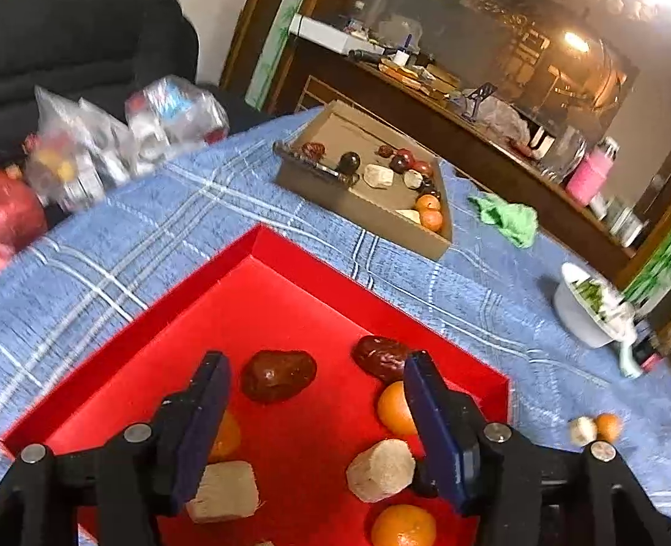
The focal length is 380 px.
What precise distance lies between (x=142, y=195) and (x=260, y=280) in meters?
0.13

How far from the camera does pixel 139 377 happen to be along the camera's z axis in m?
0.19

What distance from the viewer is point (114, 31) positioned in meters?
0.74

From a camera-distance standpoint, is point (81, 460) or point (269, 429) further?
point (269, 429)

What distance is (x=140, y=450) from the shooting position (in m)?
0.06

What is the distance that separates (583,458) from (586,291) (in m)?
0.51

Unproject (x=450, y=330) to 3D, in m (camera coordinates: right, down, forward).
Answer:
(0.110, 0.055, 0.345)

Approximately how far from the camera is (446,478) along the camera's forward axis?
77mm

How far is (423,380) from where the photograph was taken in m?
0.10

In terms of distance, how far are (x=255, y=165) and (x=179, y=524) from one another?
1.125ft

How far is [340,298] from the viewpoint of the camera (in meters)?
0.29

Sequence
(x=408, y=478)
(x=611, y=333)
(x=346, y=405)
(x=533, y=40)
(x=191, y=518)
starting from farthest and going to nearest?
(x=533, y=40) > (x=611, y=333) > (x=346, y=405) > (x=408, y=478) > (x=191, y=518)

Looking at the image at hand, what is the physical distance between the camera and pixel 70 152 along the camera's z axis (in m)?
0.60

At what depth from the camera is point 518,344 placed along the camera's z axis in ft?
1.24

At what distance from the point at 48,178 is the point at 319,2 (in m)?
0.94

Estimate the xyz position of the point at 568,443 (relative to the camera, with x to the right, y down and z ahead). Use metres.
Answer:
(0.231, 0.169, 0.293)

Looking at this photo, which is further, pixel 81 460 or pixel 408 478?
pixel 408 478

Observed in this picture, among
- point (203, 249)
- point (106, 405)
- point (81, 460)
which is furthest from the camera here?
point (203, 249)

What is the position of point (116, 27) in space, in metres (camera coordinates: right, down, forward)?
(-0.597, -0.671, 0.741)

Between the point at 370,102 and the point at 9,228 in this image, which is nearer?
the point at 9,228

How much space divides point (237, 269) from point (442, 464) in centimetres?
23.1

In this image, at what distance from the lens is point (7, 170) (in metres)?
0.55

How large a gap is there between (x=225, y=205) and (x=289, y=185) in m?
0.08
